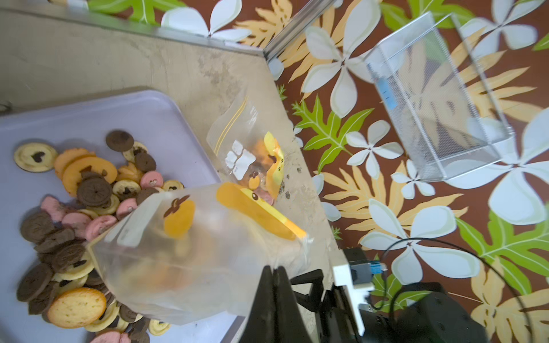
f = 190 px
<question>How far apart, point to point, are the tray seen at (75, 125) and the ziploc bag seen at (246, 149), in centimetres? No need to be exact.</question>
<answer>23 centimetres</answer>
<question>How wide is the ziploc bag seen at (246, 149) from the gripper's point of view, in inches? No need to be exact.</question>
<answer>7 inches</answer>
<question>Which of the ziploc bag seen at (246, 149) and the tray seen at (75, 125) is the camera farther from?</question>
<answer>The ziploc bag</answer>
